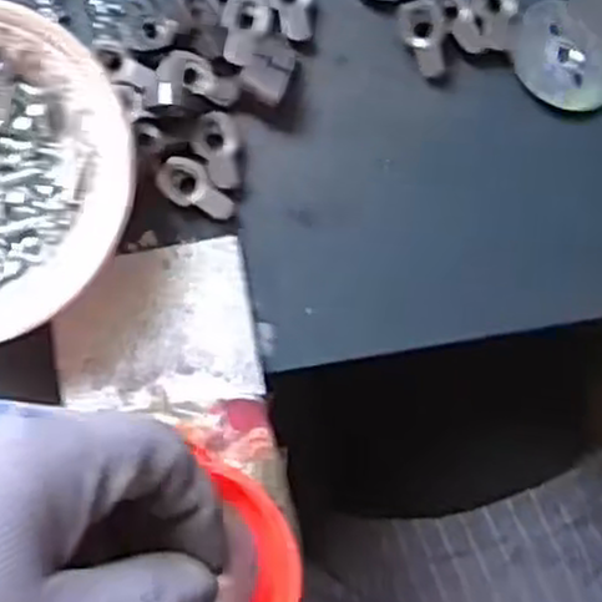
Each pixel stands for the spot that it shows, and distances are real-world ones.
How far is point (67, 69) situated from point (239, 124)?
7.5 centimetres

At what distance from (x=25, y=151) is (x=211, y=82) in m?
0.078

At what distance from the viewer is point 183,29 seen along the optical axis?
350 millimetres

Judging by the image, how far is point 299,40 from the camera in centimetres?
35.9

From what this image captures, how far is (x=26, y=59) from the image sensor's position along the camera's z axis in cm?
31.7

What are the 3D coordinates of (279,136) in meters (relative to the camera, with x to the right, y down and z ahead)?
(-0.009, -0.066, 0.362)

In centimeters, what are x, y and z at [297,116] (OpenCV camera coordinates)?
(-0.2, -7.5, 36.4)

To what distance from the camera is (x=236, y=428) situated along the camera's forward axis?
0.326m

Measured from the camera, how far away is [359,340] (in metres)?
0.372

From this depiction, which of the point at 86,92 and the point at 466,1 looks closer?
the point at 86,92

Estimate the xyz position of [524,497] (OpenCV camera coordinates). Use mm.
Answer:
(105, 92, 477)

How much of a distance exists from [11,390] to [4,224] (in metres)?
0.067

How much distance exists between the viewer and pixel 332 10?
1.193ft

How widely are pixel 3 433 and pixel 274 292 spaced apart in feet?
0.510

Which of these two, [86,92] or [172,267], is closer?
[86,92]

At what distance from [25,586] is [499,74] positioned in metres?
0.268

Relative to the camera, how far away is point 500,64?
1.220ft

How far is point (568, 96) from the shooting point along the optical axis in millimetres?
379

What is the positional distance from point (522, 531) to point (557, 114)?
209mm

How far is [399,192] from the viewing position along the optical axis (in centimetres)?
38.4
